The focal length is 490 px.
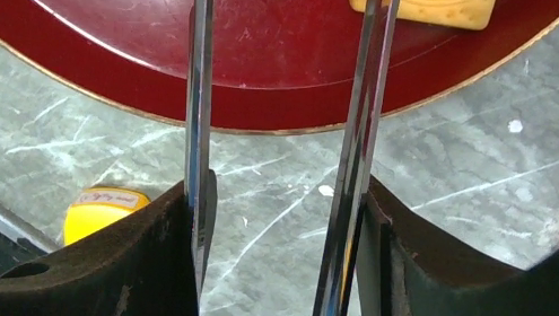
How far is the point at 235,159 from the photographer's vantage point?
9.57 inches

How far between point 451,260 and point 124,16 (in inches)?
6.88

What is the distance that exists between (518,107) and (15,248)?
274mm

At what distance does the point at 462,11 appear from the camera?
0.184 meters

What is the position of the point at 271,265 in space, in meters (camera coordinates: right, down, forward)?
(-0.004, 0.059, 0.277)

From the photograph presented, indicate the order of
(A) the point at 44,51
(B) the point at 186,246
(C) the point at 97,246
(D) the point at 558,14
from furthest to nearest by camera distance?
(A) the point at 44,51 → (D) the point at 558,14 → (B) the point at 186,246 → (C) the point at 97,246

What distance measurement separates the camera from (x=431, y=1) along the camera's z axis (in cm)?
18.3

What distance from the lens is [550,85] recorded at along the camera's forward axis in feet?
0.690

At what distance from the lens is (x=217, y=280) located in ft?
0.938

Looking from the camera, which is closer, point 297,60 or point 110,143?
point 297,60

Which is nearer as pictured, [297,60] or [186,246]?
[186,246]

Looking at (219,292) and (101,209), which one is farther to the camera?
(219,292)

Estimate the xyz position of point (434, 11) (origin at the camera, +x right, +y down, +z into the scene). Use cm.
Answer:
(6.1, -5.7, 18.5)

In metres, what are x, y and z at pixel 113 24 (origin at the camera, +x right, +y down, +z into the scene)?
(-0.070, -0.057, 0.207)

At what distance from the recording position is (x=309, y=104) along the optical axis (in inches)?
8.18

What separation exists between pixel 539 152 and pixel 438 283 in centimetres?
19.7

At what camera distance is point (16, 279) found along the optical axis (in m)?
0.071

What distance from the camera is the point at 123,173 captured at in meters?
0.252

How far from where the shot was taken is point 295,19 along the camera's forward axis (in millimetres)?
201

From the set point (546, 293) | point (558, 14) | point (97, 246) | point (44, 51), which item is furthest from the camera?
point (44, 51)

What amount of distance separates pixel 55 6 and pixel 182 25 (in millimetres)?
53

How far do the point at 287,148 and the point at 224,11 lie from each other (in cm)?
7.2

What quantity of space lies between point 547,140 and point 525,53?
0.047 m
